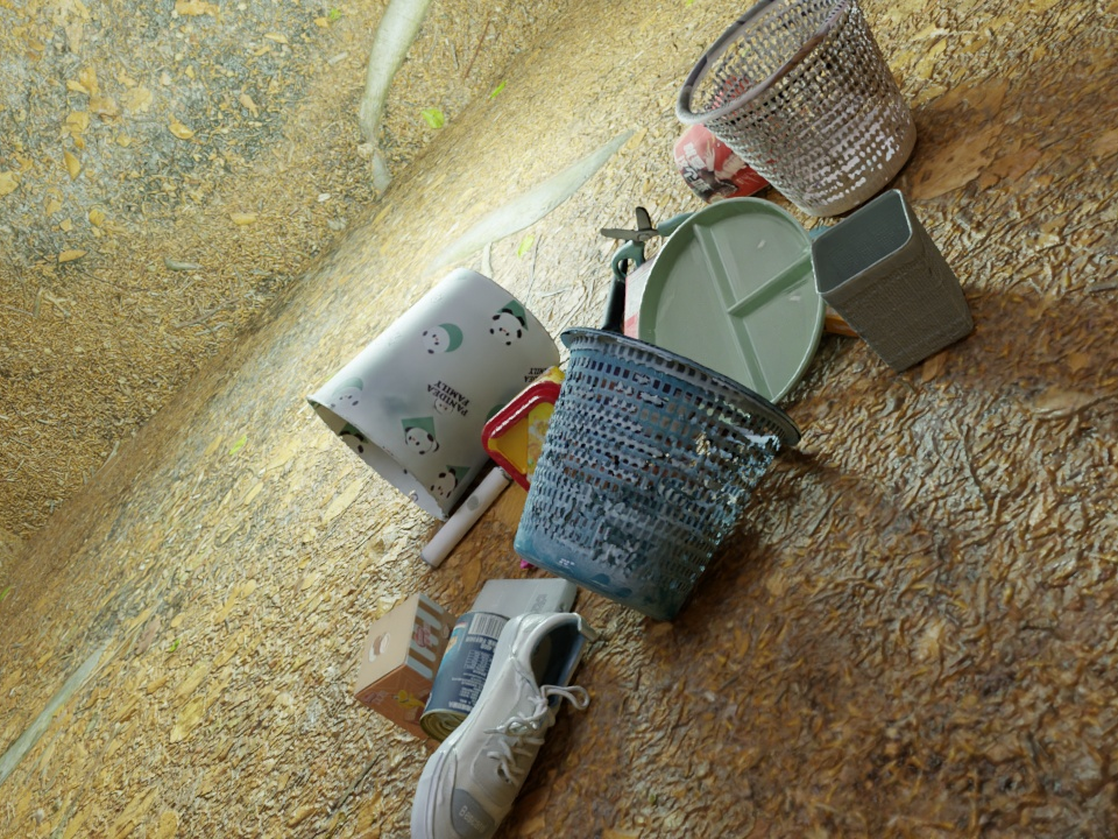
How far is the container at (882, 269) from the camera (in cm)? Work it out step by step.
Opposite edges: (845, 218), (934, 354)
Real span parallel to the image plane ≈ 13.7 cm
Apparent span = √((934 − 845)² + (354 − 218)²) = 163 px
Focal length ≈ 1070 px
Depth = focal length × real span ÷ apparent span = 1070 × 13.7 ÷ 163 = 89.9 cm
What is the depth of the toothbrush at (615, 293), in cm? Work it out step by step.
Opposite edges: (627, 242), (615, 333)
Real span parallel to the image plane ≈ 12.1 cm
Apparent span = √((627 − 615)² + (333 − 242)²) = 92 px
Depth = focal length × real span ÷ apparent span = 1070 × 12.1 ÷ 92 = 140.7 cm
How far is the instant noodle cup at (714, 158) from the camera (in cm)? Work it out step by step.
Opposite edges: (729, 77), (751, 195)
Real span parallel to the image plane ≈ 14.7 cm
Apparent span = √((751 − 729)² + (195 − 77)²) = 120 px
Depth = focal length × real span ÷ apparent span = 1070 × 14.7 ÷ 120 = 131.1 cm
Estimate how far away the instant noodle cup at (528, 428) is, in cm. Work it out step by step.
Opposite edges: (559, 366), (516, 483)
Real span parallel to the image plane ≈ 14.1 cm
Apparent span = √((559 − 516)² + (483 − 366)²) = 125 px
Depth = focal length × real span ÷ apparent span = 1070 × 14.1 ÷ 125 = 120.7 cm
